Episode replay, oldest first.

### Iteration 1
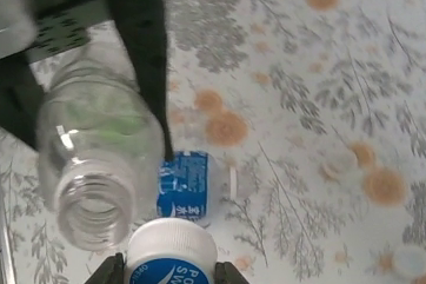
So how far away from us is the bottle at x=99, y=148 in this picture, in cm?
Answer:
About 17.8 cm

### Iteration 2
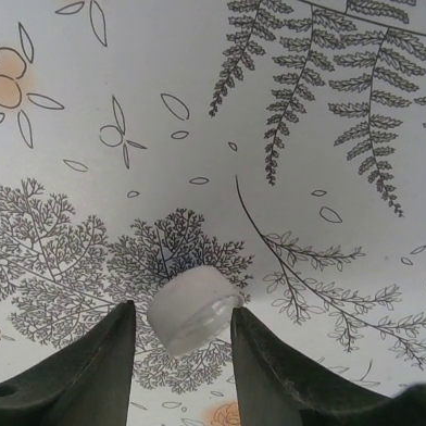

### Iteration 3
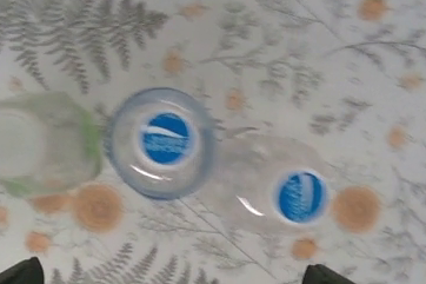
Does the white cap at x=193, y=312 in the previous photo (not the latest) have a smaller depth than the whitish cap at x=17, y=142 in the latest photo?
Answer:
Yes
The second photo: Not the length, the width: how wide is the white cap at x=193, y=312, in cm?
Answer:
About 3.0 cm
